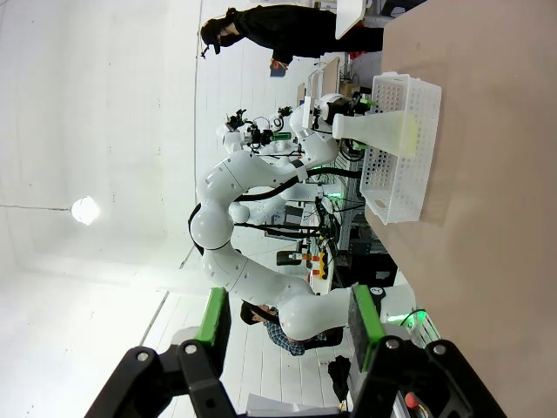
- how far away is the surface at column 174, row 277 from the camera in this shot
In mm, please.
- 3976 mm from the camera.
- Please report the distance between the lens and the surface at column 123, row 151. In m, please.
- The camera is 4.085 m from the surface at column 123, row 151.
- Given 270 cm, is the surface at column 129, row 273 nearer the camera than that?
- no
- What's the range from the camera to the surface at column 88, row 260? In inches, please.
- It's roughly 153.3 in from the lens.
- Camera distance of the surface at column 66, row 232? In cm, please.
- The camera is 429.4 cm from the surface at column 66, row 232.
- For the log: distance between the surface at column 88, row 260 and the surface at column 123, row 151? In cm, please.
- It comes to 166.9 cm.
